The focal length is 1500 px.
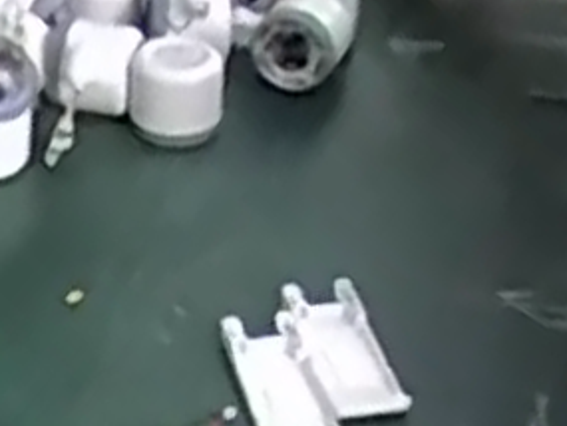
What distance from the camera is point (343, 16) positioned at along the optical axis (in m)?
1.049

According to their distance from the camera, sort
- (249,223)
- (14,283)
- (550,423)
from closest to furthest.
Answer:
(550,423) < (14,283) < (249,223)

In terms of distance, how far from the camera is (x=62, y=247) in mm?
882

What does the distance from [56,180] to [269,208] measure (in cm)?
13.6

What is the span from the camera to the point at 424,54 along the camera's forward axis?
1157 mm

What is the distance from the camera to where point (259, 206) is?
94.1 cm

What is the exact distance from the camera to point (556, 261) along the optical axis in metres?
0.897

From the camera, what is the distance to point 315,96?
42.03 inches

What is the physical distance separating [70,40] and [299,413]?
1.145ft

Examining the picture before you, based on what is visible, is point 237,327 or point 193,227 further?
point 193,227

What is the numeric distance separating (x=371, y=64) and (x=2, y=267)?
34.7 cm

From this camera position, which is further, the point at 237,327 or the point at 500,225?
the point at 500,225

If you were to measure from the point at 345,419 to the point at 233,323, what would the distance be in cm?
8.7

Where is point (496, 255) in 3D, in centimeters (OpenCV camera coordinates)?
(12.6, 2.5, 89.3)

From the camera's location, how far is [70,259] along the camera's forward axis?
34.31 inches

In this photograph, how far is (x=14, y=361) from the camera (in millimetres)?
781

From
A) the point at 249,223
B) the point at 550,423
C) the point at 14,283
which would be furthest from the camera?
the point at 249,223

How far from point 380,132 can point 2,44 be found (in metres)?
0.252

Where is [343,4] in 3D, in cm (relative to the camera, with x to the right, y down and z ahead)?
(4.2, -14.6, 105.4)

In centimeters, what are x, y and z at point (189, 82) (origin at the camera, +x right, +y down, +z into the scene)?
(-6.0, -8.3, 95.3)

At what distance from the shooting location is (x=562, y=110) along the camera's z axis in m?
1.069

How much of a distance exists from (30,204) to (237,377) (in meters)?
0.212
